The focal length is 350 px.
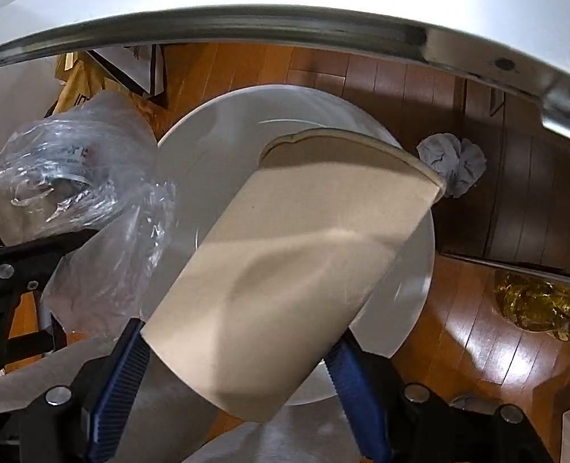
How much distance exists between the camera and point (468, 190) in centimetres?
68.1

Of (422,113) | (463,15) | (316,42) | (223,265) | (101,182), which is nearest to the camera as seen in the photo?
(463,15)

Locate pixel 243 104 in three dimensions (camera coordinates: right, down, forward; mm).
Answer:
(-35, -115, 300)

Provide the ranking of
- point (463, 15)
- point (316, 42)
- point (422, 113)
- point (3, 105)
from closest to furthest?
point (463, 15) → point (316, 42) → point (3, 105) → point (422, 113)

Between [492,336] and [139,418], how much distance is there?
29.22 inches

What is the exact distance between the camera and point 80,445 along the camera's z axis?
2.13 inches

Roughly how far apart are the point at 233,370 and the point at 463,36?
87mm

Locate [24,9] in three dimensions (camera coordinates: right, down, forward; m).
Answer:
(-0.069, -0.064, 0.062)

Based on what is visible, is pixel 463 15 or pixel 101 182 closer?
pixel 463 15

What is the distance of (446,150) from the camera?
665 mm

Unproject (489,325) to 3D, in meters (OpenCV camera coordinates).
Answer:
(0.473, 0.205, 0.679)

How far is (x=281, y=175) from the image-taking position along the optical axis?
0.112m

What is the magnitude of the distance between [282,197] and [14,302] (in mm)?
101

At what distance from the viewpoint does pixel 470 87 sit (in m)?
0.605

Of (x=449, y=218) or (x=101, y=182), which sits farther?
(x=449, y=218)

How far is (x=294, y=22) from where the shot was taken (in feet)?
0.217

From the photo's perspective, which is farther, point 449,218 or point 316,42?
point 449,218

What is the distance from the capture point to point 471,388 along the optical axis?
26.74 inches

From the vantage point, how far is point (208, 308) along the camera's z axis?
0.092 metres

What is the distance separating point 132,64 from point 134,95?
76mm

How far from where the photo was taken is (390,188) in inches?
3.63

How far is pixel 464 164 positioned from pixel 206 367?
2.361ft

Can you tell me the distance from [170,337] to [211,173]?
0.967 ft
